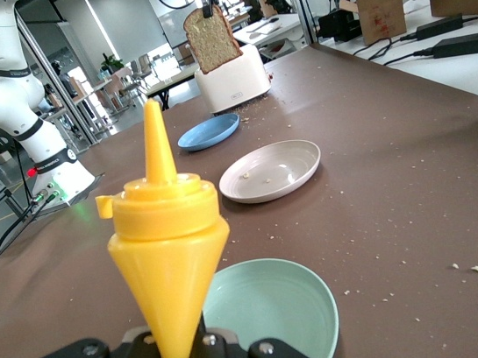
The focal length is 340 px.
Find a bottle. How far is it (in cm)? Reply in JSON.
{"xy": [167, 243], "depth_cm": 11.2}
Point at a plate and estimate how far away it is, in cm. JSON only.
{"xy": [266, 298], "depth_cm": 40.3}
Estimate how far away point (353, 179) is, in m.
0.538
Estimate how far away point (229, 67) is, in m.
1.096
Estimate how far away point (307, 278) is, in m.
0.379
